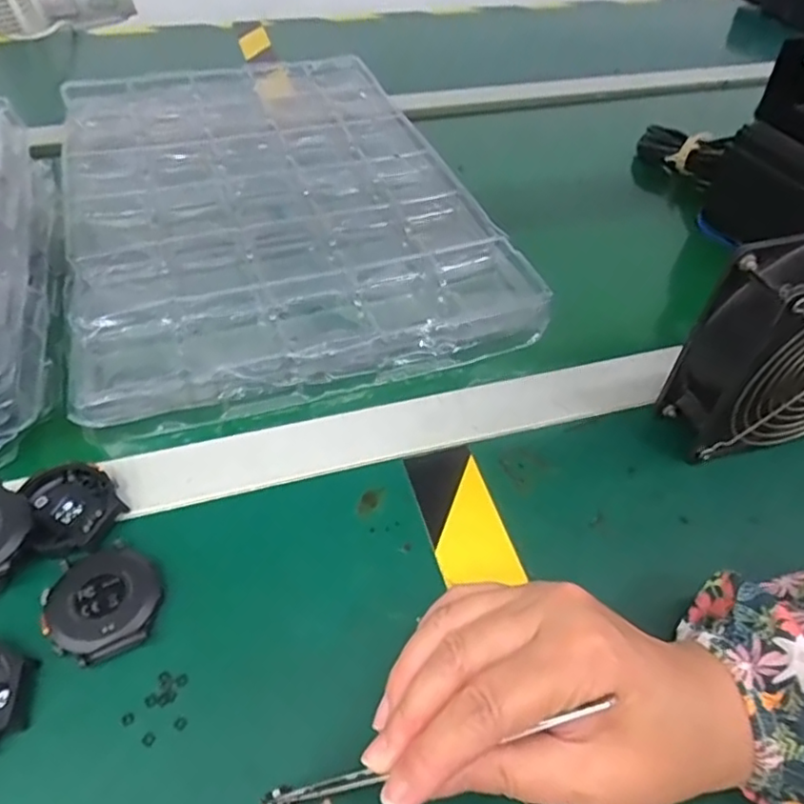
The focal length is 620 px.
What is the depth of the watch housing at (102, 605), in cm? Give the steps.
Opposite edges: (41, 597), (163, 597)
Real size: about 5.6 cm
Size in the image = 163 - 41 = 122 px
Depth = focal length * real size / size in the image = 620 * 5.6 / 122 = 28.5 cm
